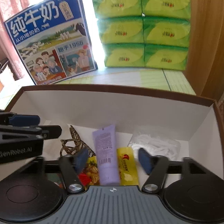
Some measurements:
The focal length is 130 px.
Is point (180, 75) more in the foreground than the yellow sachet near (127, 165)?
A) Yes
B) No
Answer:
B
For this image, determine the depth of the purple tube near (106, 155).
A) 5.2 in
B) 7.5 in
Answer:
B
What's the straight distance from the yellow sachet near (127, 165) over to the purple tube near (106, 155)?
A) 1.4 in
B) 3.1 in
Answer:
A
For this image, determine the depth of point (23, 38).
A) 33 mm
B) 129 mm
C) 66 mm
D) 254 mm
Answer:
D
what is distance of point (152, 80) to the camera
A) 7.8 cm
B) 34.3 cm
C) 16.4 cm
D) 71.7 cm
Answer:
B
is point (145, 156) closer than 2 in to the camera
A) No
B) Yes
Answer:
A
